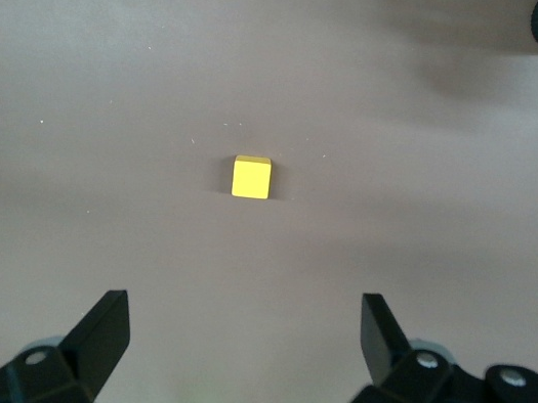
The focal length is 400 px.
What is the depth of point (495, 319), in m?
0.644
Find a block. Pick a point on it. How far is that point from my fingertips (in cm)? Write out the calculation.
Where the fingertips would meet: pixel (249, 303), depth ≈ 16.4 cm
Block: pixel (252, 178), depth ≈ 54.7 cm
Forward = object depth - fingertip depth = 54.7 - 16.4 = 38.3 cm
Right of the fingertips ≈ -2.0 cm
Down from the fingertips ≈ -3.3 cm
Distance = √(forward² + right² + down²) = √(38.3² + (-2.0)² + (-3.3)²) = 38.5 cm
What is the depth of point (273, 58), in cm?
56.4
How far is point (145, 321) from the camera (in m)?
0.635
